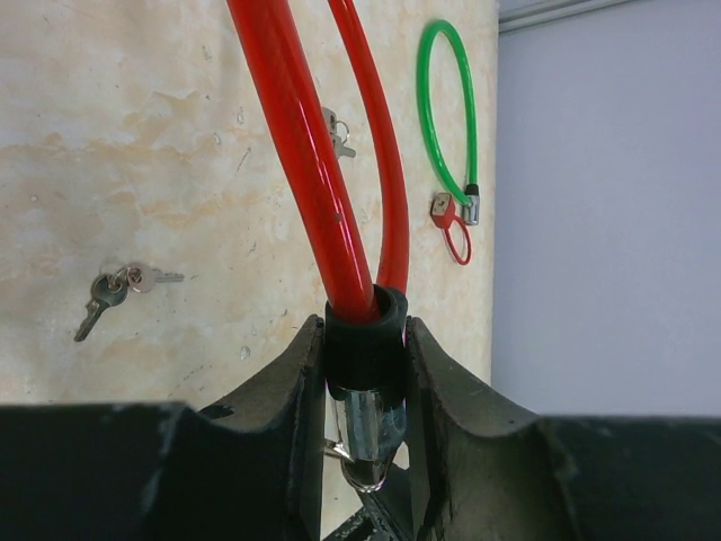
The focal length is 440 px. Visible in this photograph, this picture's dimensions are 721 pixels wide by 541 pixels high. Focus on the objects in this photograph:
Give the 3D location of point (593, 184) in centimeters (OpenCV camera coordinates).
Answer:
(38.8, -14.8, 74.7)

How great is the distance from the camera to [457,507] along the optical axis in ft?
0.21

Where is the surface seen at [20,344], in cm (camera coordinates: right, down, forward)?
(-13.6, 2.9, 17.2)

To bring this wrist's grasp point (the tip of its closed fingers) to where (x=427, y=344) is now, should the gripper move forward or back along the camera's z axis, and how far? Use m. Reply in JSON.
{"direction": "back", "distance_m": 0.033}

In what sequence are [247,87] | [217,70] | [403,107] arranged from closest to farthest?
[217,70], [247,87], [403,107]

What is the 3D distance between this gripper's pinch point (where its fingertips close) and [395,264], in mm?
25

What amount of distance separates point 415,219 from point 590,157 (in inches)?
17.44

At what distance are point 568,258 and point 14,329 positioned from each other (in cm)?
77.1

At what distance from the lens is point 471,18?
65.1cm

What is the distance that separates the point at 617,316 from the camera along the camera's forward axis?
723 millimetres

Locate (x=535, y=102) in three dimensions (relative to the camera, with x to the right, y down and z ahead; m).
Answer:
(0.309, -0.309, 0.798)

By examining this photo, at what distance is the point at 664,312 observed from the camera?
2.265 ft

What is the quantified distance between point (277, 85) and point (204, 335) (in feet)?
0.60

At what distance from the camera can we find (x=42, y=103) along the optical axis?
17.6 centimetres

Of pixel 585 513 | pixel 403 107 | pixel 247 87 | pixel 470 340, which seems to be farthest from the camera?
pixel 470 340

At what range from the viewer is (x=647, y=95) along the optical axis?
71.0cm

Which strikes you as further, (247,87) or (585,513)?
(247,87)

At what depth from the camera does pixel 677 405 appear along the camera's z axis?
26.71 inches

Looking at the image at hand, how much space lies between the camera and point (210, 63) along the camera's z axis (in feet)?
0.81

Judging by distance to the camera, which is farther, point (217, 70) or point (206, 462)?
point (217, 70)

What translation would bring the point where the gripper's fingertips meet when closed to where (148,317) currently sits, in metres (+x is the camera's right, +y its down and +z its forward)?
(-0.110, 0.004, 0.069)

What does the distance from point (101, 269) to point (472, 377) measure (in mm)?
178

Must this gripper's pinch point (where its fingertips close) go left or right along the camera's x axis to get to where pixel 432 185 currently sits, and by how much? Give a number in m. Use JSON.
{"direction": "right", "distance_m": 0.078}

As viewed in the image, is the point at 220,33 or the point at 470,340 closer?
the point at 220,33

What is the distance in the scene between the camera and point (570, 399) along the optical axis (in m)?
0.76

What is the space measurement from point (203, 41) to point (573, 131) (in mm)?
701

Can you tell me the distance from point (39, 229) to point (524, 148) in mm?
786
